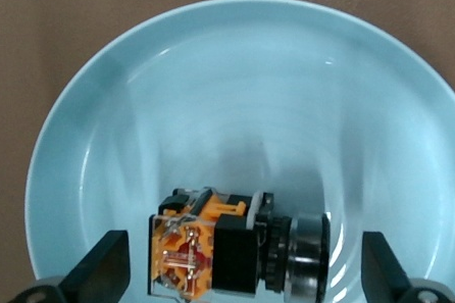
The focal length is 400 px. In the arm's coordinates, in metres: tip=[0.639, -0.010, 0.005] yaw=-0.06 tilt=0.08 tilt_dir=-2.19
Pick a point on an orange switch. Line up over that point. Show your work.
Orange switch: pixel (237, 254)
Going straight down, the gripper lands at: (245, 252)
Gap right in the image ≈ -0.002 m
Gap up in the image ≈ 0.010 m
Image right, in the arm's axes = (cos(yaw), sin(yaw)) = (cos(-0.06), sin(-0.06)) = (0.998, -0.060)
Image up, in the arm's axes = (-sin(yaw), cos(yaw)) = (0.060, 0.998)
Move = gap right × image right + gap up × image up = -0.002 × (0.998, -0.060) + 0.010 × (0.060, 0.998) = (-0.001, 0.010) m
New position = tip + move = (0.639, -0.010) + (-0.001, 0.010) = (0.638, 0.000) m
Distance to move = √((-0.001)² + 0.010²) = 0.010 m
Lined up before moving (within 0.02 m)? 0.010 < 0.02, so yes
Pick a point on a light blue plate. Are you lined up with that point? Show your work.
Light blue plate: pixel (247, 79)
Going straight down, the gripper lands at: (245, 252)
Gap right in the image ≈ 0.001 m
Gap up in the image ≈ 0.071 m
Image right, in the arm's axes = (cos(yaw), sin(yaw)) = (cos(-0.06), sin(-0.06)) = (0.998, -0.060)
Image up, in the arm's axes = (-sin(yaw), cos(yaw)) = (0.060, 0.998)
Move = gap right × image right + gap up × image up = 0.001 × (0.998, -0.060) + 0.071 × (0.060, 0.998) = (0.005, 0.071) m
New position = tip + move = (0.639, -0.010) + (0.005, 0.071) = (0.644, 0.061) m
Distance to move = √(0.005² + 0.071²) = 0.071 m
Lined up (within 0.02 m)? 0.071 ≥ 0.02, so no
